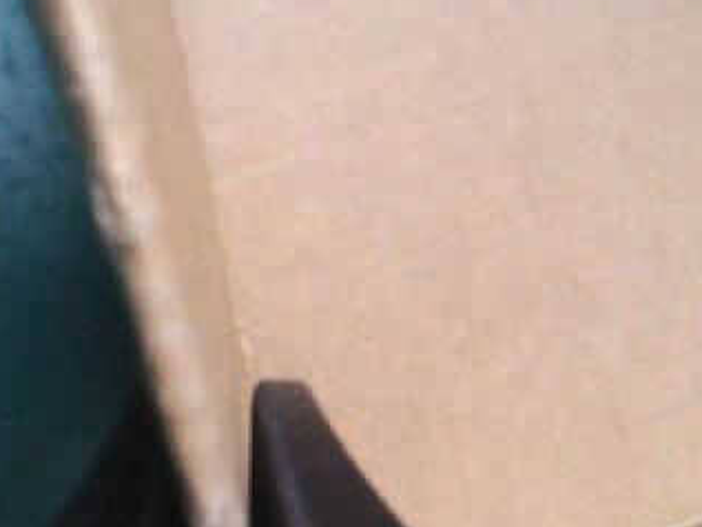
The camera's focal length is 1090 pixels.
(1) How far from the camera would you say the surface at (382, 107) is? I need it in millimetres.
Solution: Maybe 217 millimetres.
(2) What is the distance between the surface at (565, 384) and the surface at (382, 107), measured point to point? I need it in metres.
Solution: Just about 0.070 metres.
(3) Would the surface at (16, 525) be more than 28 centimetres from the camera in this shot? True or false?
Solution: False.
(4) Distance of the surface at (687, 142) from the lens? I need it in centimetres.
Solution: Roughly 23.7 centimetres.
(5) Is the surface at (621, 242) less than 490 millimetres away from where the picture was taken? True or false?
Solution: True.
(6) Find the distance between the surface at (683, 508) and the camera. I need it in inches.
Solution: Looks like 9.8 inches.
